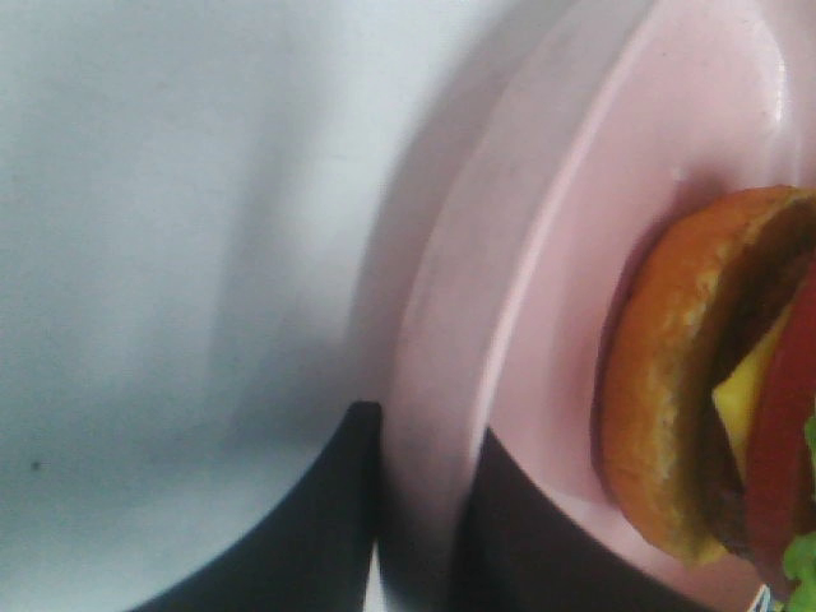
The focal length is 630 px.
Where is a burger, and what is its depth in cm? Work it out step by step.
Location: (709, 376)
Endpoints: (707, 205), (707, 561)
Apparent size = 561 - 205 = 356 px
Physical size ≈ 8.2 cm
Distance = focal length * physical size / apparent size = 630 * 8.2 / 356 = 14.5 cm
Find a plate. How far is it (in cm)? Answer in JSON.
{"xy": [647, 109], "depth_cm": 14.2}
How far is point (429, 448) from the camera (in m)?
0.087
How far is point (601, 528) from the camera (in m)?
0.166
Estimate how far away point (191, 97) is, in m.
0.097
